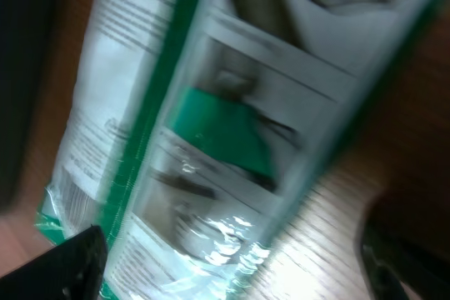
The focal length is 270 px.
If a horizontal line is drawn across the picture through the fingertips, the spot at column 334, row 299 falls below it.
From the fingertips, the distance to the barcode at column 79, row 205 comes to 10.7 cm.
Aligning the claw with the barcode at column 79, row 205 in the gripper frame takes 8.7 cm left and 2.4 cm down.
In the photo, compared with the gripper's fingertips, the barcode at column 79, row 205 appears higher.
